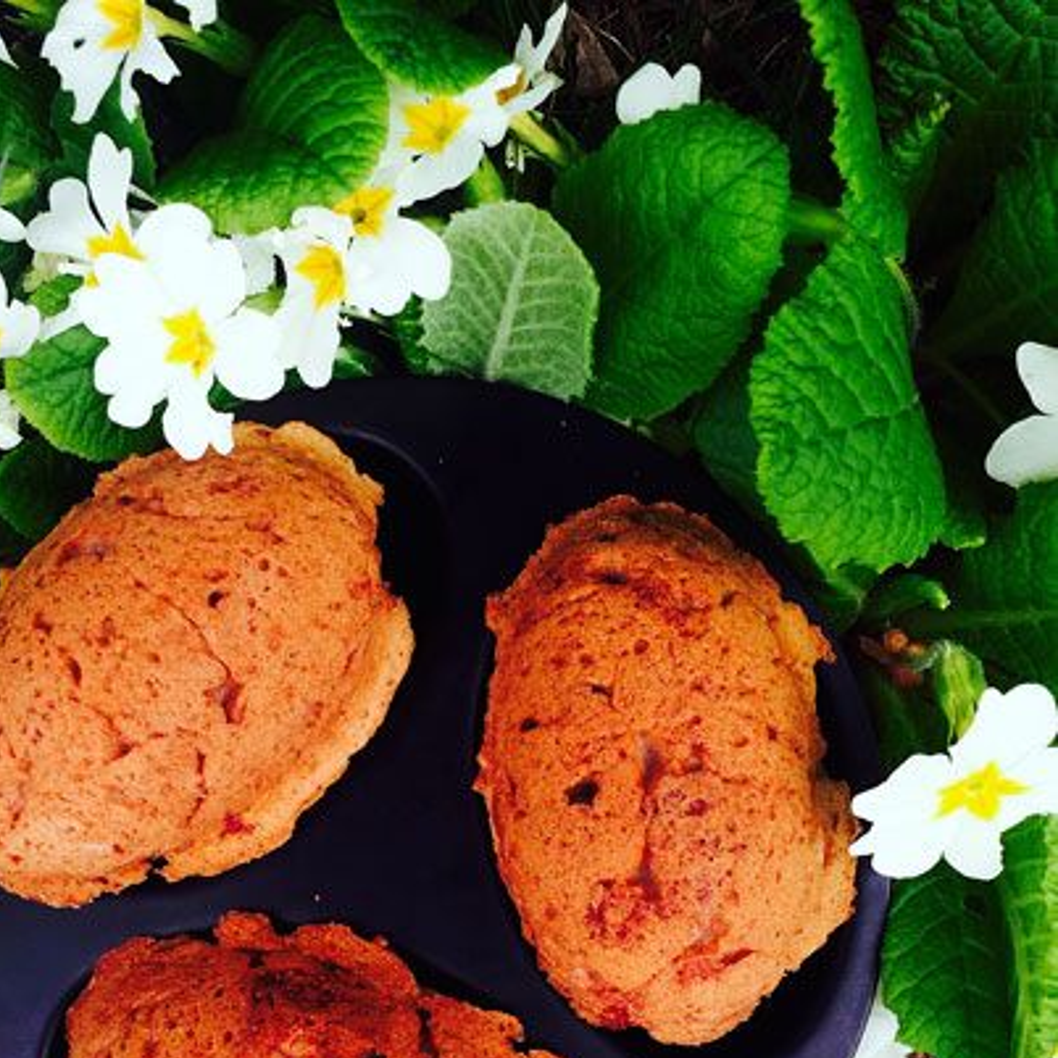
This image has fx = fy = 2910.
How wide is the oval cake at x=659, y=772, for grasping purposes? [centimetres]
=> 5.6 centimetres or so.
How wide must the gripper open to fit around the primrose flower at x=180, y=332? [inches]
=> Roughly 1.1 inches.
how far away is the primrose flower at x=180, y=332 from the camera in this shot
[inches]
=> 18.5 inches from the camera.
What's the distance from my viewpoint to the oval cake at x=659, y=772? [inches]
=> About 18.6 inches.
